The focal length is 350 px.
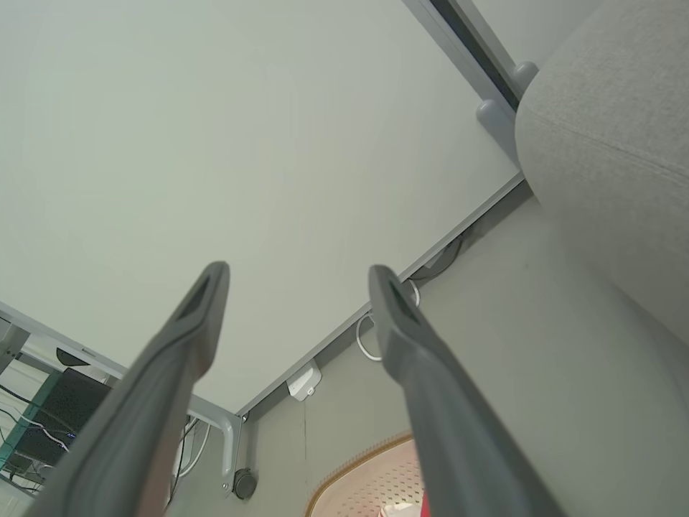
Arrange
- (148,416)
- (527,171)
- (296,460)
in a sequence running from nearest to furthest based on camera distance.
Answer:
(148,416), (527,171), (296,460)

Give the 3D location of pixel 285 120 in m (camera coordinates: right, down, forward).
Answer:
(-0.102, -0.236, 0.590)

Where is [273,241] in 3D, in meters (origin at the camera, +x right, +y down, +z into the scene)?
(-0.146, -0.034, 0.701)

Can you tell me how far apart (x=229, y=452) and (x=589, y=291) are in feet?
2.813

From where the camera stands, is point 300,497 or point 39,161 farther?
point 300,497

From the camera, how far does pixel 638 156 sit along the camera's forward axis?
0.251m

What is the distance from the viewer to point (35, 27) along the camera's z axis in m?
0.456

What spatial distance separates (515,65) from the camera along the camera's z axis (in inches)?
24.49

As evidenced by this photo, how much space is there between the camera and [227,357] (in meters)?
0.836

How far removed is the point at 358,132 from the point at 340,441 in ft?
2.020

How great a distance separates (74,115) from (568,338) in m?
0.857

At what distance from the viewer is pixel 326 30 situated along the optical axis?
1.757ft

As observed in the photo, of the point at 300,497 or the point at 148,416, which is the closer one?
the point at 148,416

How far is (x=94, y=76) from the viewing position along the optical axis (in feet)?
1.656

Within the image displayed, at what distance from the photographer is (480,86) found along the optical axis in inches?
24.54

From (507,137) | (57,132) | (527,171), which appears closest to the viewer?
(527,171)

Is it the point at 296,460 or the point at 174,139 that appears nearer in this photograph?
the point at 174,139

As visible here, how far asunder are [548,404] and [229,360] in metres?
0.658

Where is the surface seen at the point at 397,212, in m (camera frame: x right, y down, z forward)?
(0.101, -0.092, 0.713)

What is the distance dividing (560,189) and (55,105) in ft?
2.359

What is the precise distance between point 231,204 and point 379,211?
0.287 metres

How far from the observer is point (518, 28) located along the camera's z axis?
59.1cm

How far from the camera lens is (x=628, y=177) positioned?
0.259 meters
